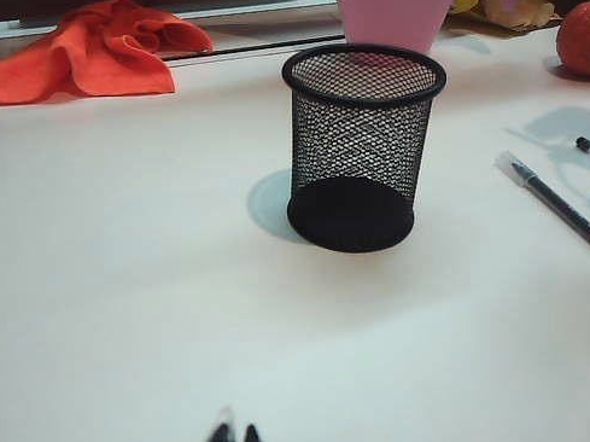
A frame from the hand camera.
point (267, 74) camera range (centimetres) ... 55.5
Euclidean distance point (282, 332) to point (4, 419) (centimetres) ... 13.0
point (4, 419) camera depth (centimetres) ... 23.5
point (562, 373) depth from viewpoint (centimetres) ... 25.8
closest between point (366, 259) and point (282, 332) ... point (282, 332)
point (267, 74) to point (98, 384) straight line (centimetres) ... 38.3
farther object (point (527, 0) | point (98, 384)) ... point (527, 0)
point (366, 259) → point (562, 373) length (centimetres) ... 11.6
